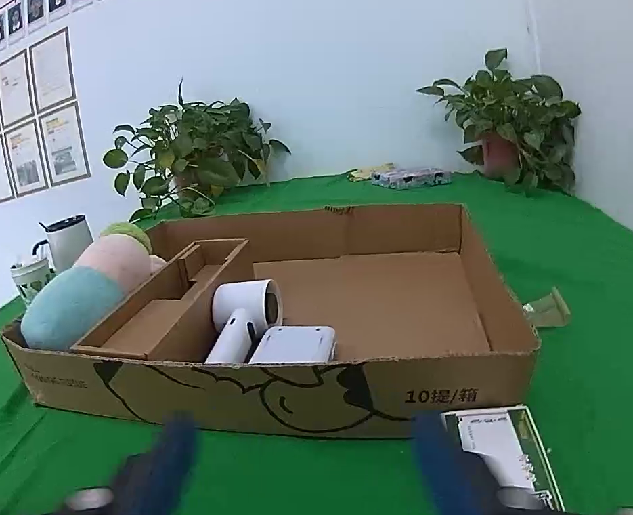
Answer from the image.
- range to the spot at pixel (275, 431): 11.8 inches
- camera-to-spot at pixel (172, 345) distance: 13.0 inches
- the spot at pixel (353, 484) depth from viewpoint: 9.9 inches
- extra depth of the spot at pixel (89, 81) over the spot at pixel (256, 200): 9.7 inches
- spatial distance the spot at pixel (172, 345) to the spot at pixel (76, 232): 17.3 inches
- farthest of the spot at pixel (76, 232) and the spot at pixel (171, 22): the spot at pixel (171, 22)
